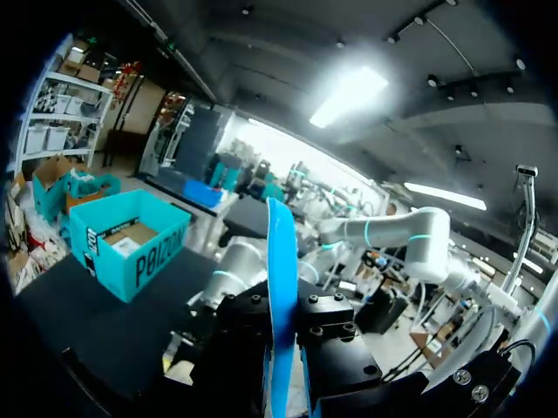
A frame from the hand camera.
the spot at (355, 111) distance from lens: 291.6 cm
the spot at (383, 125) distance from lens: 267.4 cm
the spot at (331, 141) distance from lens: 477.6 cm
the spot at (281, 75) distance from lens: 284.0 cm
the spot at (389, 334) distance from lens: 182.0 cm
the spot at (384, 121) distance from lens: 266.0 cm
